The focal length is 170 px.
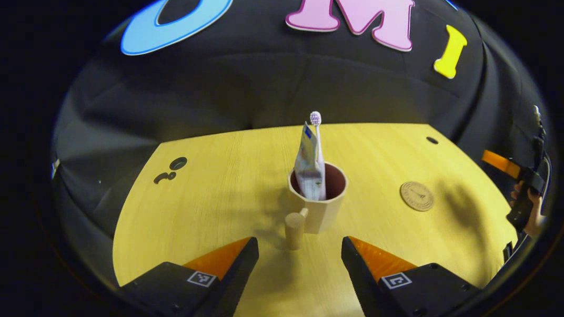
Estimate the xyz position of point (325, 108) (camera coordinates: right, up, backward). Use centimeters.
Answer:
(11.4, 15.5, -42.6)

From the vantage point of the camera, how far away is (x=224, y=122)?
433mm

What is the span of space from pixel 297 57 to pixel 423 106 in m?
0.481

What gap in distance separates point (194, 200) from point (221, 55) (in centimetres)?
33.3

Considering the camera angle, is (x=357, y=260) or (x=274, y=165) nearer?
(x=357, y=260)

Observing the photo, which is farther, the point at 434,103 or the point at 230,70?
the point at 434,103

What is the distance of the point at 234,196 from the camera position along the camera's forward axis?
0.291 metres

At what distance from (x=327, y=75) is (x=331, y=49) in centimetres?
7.8

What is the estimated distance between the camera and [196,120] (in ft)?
1.335

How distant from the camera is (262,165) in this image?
35.9 centimetres

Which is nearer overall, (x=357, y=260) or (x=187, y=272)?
(x=187, y=272)

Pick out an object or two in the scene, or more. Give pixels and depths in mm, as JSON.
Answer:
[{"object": "cup", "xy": [318, 206], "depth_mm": 173}]

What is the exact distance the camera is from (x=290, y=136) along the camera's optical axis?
17.54 inches

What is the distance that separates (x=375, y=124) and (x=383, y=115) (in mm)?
53

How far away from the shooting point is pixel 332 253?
19.5 cm

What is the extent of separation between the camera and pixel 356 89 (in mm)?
369

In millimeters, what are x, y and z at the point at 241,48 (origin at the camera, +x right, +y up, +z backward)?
(-92, 257, -269)

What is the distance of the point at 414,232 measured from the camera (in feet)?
0.648
